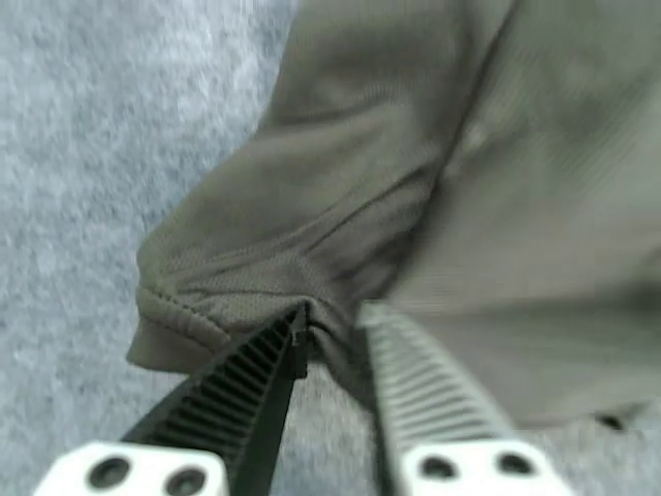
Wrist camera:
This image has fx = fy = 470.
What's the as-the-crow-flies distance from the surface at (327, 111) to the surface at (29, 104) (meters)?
approx 0.113 meters

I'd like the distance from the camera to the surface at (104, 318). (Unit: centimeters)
Roughly 17.0 centimeters from the viewpoint.

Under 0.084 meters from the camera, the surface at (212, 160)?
No

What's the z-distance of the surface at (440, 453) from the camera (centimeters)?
7.4 centimeters.

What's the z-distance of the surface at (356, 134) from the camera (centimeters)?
About 14.6 centimeters.

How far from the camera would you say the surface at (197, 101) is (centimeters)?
I'd say 16.6 centimeters.

